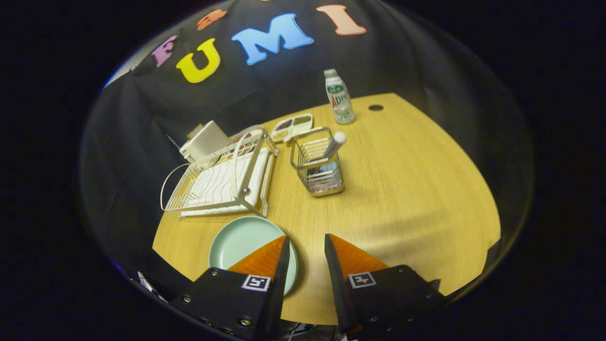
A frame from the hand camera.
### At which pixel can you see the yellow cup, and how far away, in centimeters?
The camera can't see the yellow cup from here.

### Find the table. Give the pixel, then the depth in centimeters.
(402, 189), 23.5 cm

